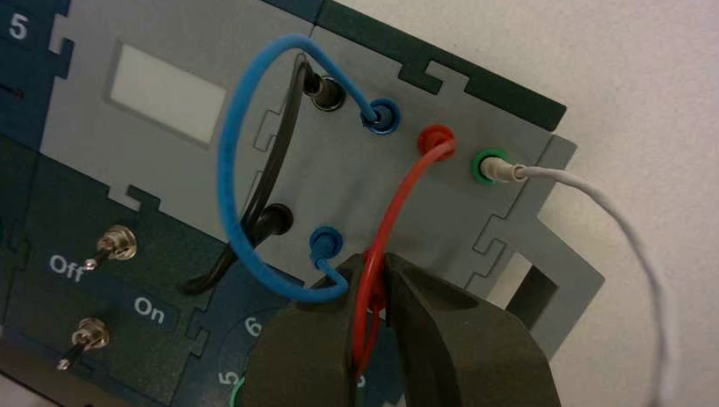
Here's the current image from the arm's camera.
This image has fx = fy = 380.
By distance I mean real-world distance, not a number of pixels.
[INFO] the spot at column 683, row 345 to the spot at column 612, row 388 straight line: 0.050m
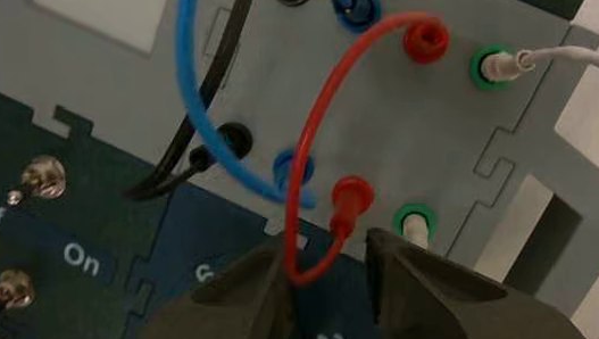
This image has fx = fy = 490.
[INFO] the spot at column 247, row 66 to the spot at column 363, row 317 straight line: 0.098m
